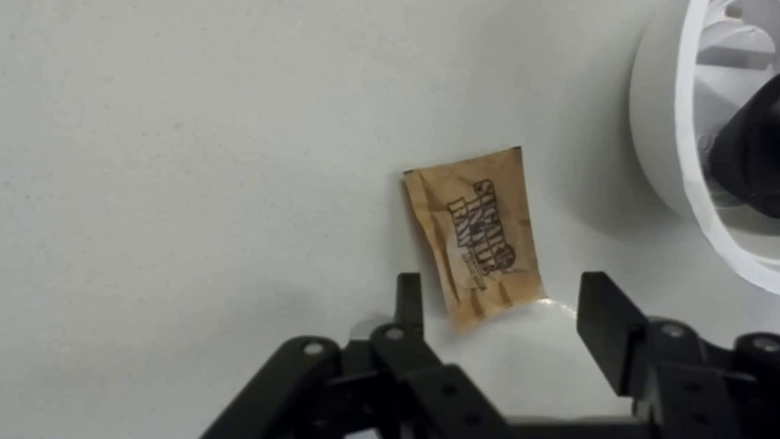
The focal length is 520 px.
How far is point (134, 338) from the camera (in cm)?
16.2
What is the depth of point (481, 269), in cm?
20.1
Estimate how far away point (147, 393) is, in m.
0.166
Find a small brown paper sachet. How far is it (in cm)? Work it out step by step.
Pixel: (481, 237)
Endpoints: (460, 160), (495, 315)
Size in pixels = √((495 - 460)² + (315 - 160)²) = 159 px
True size ≈ 6.2 cm
Distance = focal length × true size / size in pixels = 520 × 6.2 / 159 = 20.3 cm
